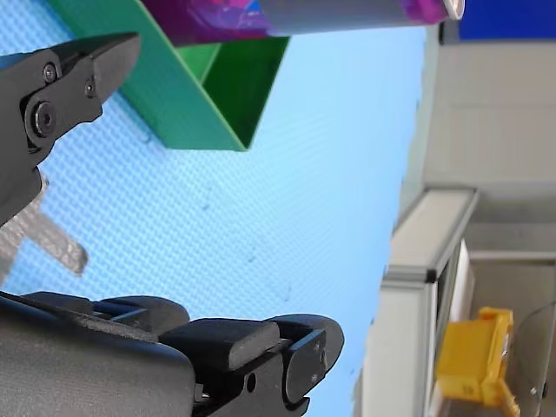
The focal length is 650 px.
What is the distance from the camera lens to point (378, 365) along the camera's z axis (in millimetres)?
1305

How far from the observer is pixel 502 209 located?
70.68 inches

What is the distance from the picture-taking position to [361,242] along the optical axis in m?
0.514

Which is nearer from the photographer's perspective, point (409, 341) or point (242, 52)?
point (242, 52)

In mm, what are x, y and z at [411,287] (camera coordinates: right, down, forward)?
(325, 213, 1272)

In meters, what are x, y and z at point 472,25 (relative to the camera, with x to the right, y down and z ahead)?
(0.773, -0.570, 2.058)

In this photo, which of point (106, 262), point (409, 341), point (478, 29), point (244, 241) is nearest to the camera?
point (106, 262)

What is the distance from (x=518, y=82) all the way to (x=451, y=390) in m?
1.017

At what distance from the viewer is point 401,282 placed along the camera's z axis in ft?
4.234

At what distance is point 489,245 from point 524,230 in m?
0.128

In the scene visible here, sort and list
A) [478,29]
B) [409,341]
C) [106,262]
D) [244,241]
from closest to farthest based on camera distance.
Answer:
[106,262]
[244,241]
[409,341]
[478,29]

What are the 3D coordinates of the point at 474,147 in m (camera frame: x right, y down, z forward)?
(0.663, -0.114, 1.807)

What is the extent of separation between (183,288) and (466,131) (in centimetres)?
169.4

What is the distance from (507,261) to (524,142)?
370 millimetres

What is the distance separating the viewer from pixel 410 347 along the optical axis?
4.175 feet

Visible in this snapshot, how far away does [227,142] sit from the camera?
270 mm

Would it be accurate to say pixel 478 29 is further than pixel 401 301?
Yes

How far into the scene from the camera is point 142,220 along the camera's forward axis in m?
0.282

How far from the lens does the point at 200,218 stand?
32.0 centimetres

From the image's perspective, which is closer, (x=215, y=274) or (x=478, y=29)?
(x=215, y=274)

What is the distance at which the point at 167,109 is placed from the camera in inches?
10.37

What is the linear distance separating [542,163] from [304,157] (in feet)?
4.892

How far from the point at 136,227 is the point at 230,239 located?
0.254ft
